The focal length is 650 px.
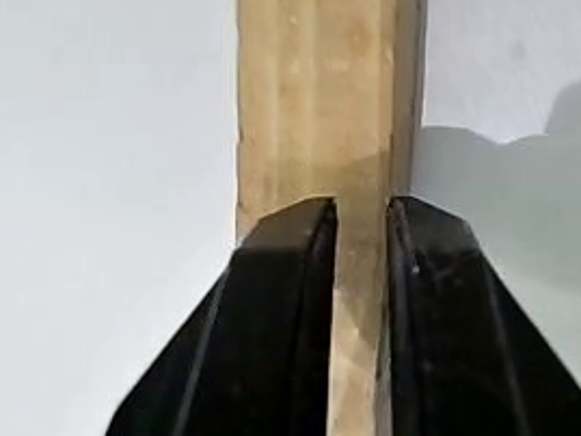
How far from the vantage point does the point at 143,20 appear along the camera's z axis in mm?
125

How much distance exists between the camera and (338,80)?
0.317 feet

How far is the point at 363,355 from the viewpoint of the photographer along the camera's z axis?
0.343 ft

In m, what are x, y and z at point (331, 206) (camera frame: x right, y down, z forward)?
(0.006, -0.002, 0.092)

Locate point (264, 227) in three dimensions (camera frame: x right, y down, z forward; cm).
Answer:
(-0.3, 0.1, 8.7)

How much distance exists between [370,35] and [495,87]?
2.4 centimetres

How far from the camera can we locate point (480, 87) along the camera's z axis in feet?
0.336

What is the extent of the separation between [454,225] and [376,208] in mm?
21

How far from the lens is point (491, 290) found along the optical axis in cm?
6.8

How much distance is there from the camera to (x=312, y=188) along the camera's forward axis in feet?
0.341

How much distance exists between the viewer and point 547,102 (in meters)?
0.098

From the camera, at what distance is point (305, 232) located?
8.3 cm

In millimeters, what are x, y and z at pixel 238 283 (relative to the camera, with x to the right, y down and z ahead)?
(-5, 7, 73)

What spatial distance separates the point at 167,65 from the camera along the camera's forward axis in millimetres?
125
